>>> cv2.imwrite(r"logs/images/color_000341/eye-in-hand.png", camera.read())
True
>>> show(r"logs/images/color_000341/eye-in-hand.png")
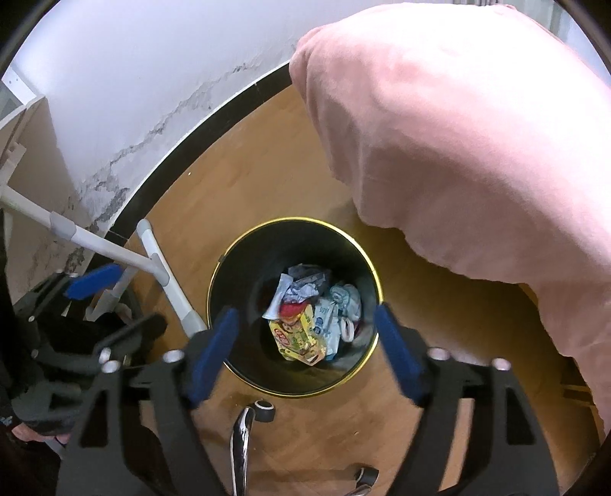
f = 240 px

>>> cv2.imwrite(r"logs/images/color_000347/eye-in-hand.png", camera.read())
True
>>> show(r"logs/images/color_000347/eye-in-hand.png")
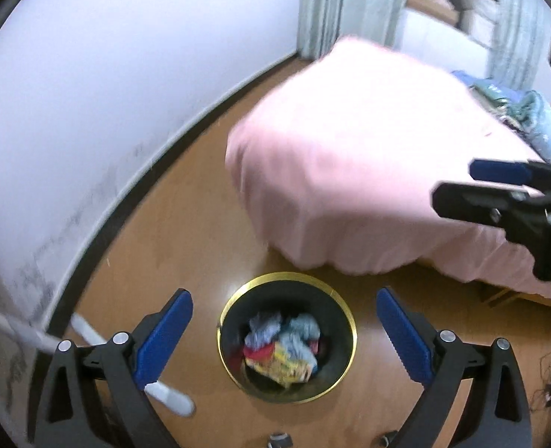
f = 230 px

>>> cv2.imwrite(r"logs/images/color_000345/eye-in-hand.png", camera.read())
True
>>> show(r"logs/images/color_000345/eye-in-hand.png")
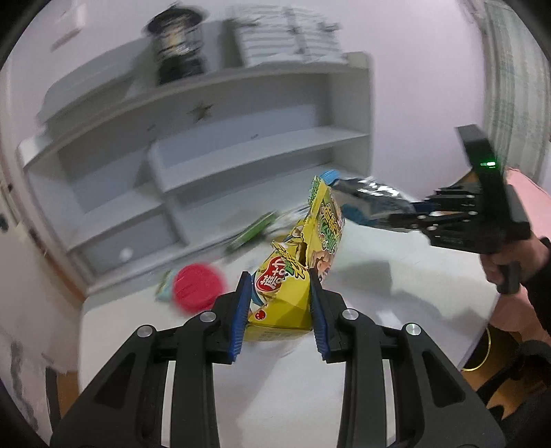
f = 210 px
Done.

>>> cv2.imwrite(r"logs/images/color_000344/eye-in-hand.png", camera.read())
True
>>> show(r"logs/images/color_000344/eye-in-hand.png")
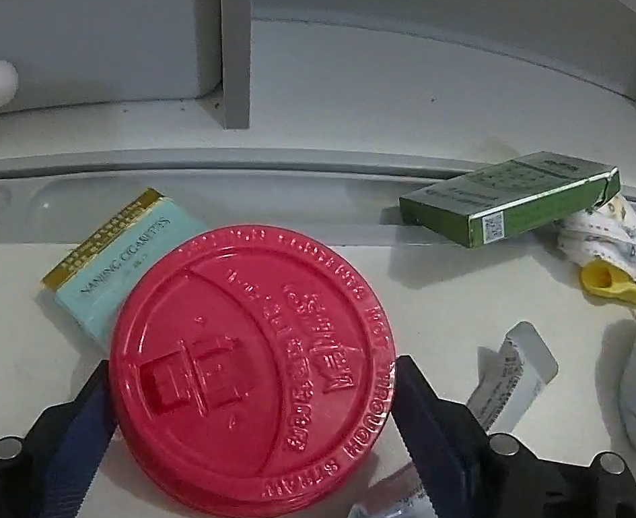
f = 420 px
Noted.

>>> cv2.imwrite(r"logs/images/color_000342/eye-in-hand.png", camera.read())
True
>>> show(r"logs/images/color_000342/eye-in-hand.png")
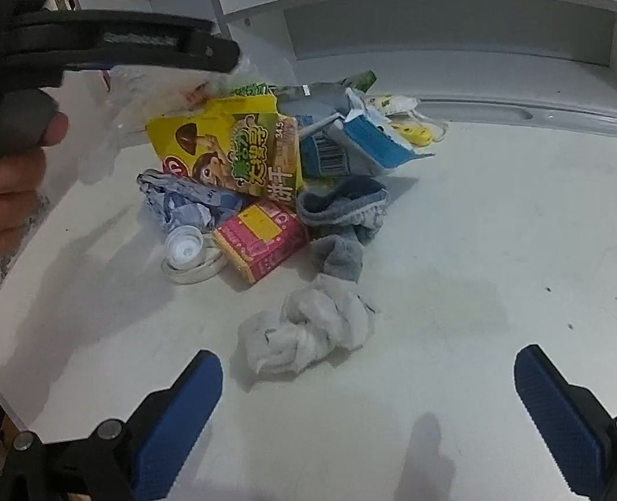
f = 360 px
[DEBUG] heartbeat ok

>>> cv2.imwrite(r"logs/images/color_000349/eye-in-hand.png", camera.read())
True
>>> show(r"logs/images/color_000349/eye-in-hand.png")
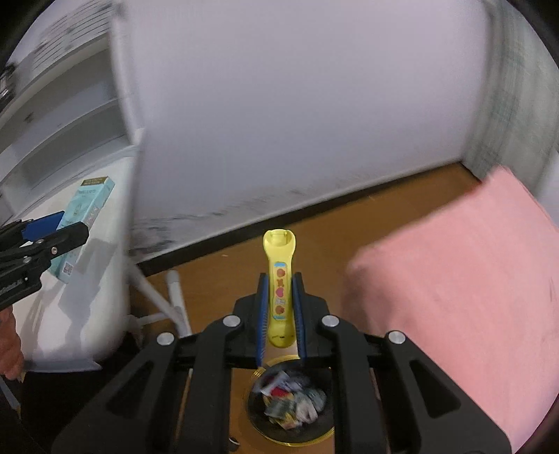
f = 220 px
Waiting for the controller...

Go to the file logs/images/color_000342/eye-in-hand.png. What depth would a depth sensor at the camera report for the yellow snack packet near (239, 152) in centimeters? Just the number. 23.1
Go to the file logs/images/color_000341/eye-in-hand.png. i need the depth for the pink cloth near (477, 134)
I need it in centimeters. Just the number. 13.7
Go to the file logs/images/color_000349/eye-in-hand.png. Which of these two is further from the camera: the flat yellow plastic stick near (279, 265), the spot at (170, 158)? spot at (170, 158)
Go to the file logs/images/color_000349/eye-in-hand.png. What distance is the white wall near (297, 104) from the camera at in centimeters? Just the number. 67.5
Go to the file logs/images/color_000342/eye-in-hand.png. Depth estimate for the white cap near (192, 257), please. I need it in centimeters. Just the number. 23.8
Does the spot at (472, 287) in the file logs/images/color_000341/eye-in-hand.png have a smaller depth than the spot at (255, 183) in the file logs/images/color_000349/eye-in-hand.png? yep
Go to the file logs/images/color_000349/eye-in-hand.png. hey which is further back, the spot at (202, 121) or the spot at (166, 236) spot at (166, 236)
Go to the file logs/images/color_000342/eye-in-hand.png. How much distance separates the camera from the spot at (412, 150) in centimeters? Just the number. 19.9
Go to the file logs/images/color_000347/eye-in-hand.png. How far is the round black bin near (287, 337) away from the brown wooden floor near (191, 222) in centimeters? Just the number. 51.1
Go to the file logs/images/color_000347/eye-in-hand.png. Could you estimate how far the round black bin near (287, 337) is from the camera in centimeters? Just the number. 51.9
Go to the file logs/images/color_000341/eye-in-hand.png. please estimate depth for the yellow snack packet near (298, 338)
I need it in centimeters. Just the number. 44.8
